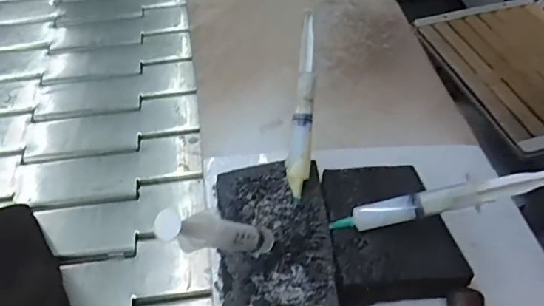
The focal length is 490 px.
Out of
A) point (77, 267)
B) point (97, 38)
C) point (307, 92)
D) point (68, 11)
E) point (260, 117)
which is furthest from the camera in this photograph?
point (68, 11)

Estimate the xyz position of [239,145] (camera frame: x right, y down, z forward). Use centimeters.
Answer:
(-3.0, -0.7, 45.2)

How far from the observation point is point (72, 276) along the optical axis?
41.9 cm

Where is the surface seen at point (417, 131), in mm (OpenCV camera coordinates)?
(135, -20, 462)

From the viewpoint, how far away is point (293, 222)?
0.358 meters

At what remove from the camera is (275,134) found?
0.447 m

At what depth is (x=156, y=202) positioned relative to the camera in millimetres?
469

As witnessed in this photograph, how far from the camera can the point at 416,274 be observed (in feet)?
1.095

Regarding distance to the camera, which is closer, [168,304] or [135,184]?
[168,304]

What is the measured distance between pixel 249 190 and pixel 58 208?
8.42 inches

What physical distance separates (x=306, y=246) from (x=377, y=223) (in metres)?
0.052

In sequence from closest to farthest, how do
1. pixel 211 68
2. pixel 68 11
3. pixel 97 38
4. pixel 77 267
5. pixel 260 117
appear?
pixel 77 267 → pixel 260 117 → pixel 211 68 → pixel 97 38 → pixel 68 11

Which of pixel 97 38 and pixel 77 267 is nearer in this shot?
pixel 77 267

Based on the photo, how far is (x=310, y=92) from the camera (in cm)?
37.4

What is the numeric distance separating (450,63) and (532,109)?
0.161 m

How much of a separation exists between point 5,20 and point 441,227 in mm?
657

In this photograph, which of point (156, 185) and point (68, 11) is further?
point (68, 11)

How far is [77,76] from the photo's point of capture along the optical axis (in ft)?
1.957

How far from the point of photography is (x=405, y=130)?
0.466 meters

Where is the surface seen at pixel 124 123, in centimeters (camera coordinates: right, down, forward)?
(-16.8, -3.4, 54.6)

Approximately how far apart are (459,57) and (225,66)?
1.976ft

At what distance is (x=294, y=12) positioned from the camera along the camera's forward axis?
1.891 feet

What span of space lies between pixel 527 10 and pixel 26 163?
997 millimetres
